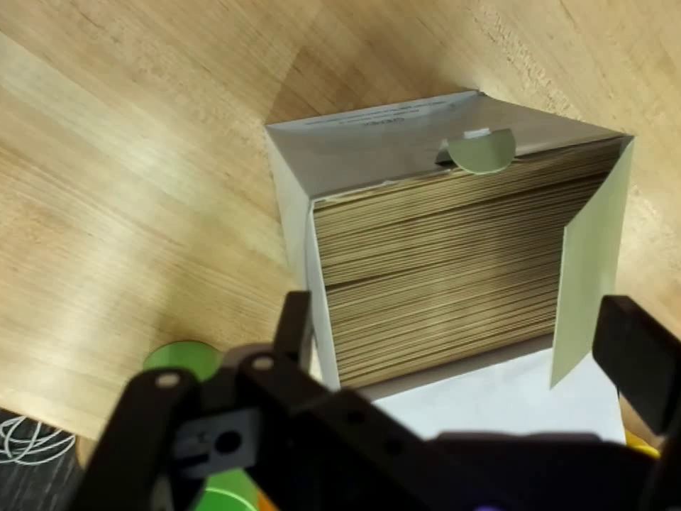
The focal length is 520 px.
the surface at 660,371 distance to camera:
0.125 m
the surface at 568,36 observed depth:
0.374 m
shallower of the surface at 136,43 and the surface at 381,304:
the surface at 381,304
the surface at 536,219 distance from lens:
0.252 m
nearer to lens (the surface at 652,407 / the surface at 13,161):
the surface at 652,407
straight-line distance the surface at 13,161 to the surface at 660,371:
0.350 m
